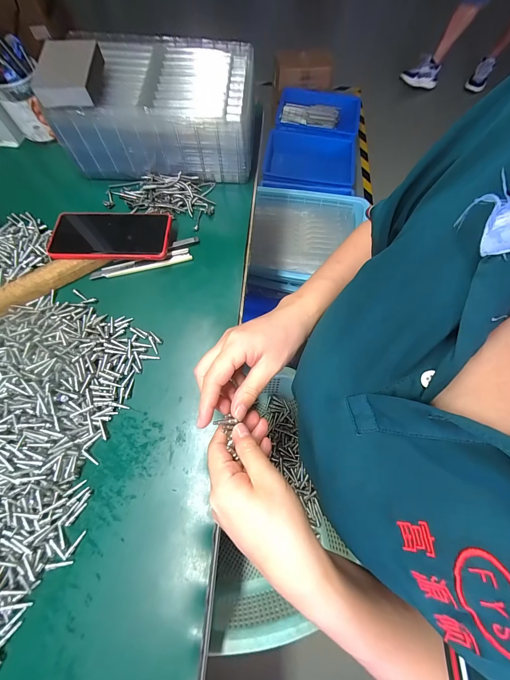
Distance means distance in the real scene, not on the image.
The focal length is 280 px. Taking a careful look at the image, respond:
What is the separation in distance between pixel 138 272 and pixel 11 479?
0.27m

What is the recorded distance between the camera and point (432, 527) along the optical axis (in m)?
0.16

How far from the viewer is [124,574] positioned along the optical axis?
0.27 meters

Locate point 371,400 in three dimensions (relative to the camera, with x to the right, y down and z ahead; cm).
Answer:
(7.8, 4.0, 18.8)

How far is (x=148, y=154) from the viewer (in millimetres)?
412

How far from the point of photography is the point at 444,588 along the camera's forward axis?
15.4 cm

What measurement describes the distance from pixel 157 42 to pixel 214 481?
572 millimetres

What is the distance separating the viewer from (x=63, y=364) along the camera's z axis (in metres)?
0.33

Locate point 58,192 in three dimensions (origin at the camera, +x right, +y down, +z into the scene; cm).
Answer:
(-38.5, -28.9, 55.2)

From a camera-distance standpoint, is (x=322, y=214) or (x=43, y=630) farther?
(x=322, y=214)

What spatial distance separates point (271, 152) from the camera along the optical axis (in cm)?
127.8

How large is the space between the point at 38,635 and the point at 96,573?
0.203ft

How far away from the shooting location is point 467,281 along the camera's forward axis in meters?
0.16

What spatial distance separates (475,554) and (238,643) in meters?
0.30

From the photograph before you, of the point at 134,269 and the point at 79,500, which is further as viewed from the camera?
the point at 134,269

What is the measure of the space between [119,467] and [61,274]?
262 mm

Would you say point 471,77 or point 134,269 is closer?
point 134,269

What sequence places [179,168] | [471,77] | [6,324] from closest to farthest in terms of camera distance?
[6,324] < [179,168] < [471,77]

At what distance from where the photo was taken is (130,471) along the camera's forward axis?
30.8 centimetres

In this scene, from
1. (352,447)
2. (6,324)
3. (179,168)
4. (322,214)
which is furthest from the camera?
(322,214)

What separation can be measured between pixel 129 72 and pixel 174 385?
17.27 inches

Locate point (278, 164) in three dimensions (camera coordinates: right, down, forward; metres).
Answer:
(0.110, -0.808, 1.299)

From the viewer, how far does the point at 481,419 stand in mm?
150
